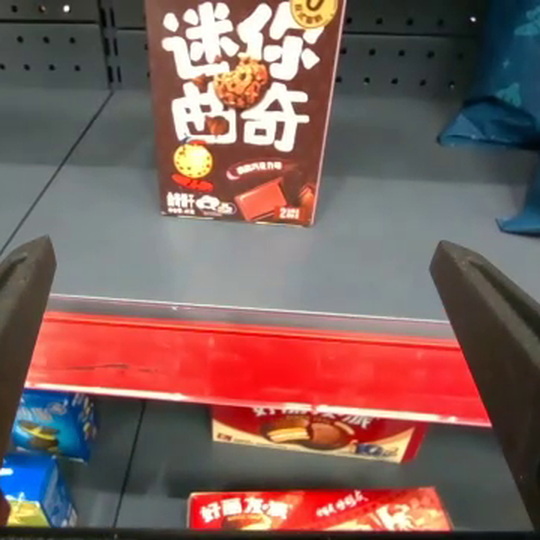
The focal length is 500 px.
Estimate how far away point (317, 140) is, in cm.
26.5
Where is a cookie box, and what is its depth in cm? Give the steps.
Pixel: (353, 435)
Edge pixels: (212, 419), (419, 443)
Size in the image = √((419 − 212)² + (443 − 419)²) = 208 px
Actual size ≈ 26.5 cm
Depth = focal length × actual size / size in the image = 500 × 26.5 / 208 = 63.7 cm
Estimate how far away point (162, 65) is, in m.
0.244
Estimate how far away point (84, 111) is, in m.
0.434
